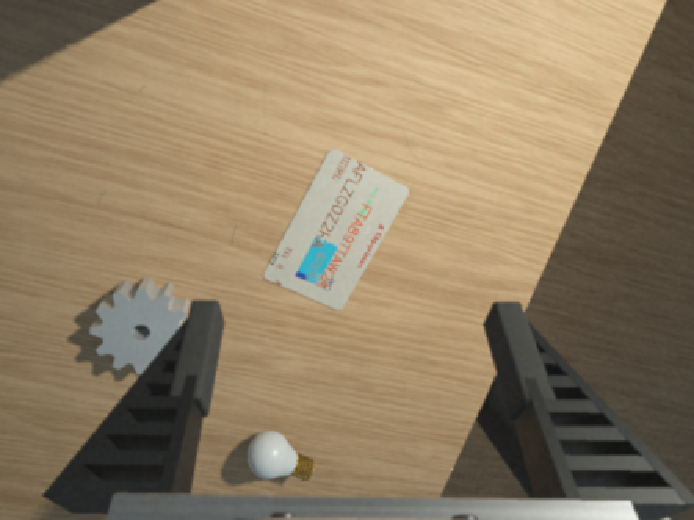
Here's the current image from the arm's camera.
For this image, determine the depth of the card at 336,231.
A) 26.4 cm
B) 13.9 cm
C) 7.3 cm
Answer: A
i need the depth for the spot at 494,484
A) 476.6 cm
B) 164.5 cm
C) 280.0 cm
D) 96.6 cm
Answer: B
Could you estimate how far the bulb at 278,458 is from the camera?
A) 28.4 cm
B) 47.7 cm
C) 79.9 cm
D) 133.9 cm
Answer: A
